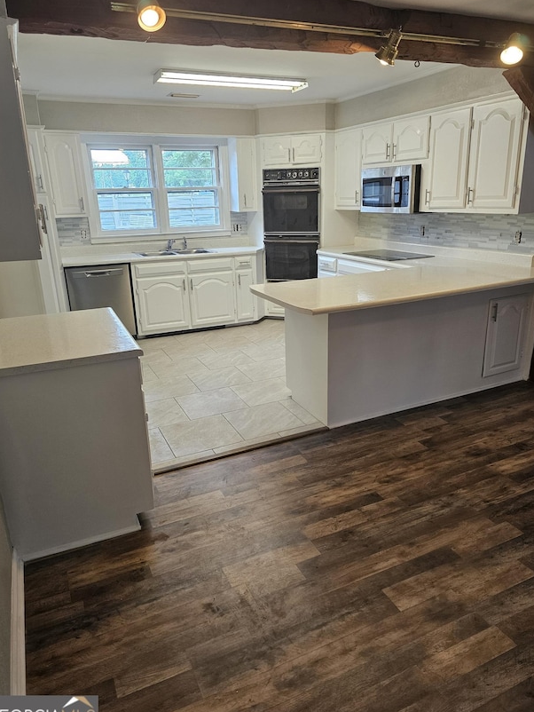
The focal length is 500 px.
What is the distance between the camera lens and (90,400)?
7.01 ft

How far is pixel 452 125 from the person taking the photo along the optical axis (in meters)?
3.91

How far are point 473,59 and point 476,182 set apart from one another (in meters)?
1.04

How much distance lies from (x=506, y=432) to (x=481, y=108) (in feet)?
7.74

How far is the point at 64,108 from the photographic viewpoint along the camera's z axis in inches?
194

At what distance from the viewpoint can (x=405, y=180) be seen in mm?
4347

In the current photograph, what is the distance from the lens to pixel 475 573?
6.74 ft

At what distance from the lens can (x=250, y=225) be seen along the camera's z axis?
618 cm

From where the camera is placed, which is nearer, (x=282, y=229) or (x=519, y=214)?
(x=519, y=214)

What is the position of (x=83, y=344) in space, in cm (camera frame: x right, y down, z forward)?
(-82, -5, 223)

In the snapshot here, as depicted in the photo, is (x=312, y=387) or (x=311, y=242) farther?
(x=311, y=242)

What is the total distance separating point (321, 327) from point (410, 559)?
4.95 ft

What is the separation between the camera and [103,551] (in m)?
2.24

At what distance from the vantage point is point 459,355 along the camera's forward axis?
3696 mm

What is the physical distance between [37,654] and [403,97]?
4780 mm

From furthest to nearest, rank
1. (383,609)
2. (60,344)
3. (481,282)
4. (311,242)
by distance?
(311,242) > (481,282) > (60,344) > (383,609)

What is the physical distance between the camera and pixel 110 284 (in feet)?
16.9

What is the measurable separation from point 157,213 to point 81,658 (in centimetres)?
497

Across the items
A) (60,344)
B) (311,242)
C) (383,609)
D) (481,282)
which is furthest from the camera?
(311,242)

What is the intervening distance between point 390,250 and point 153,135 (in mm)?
2830

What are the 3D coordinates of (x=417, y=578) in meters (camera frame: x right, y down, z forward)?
(0.61, 0.90, 2.03)

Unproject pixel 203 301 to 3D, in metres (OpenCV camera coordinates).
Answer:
(-0.71, -0.61, 5.60)

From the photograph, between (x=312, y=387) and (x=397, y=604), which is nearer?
(x=397, y=604)
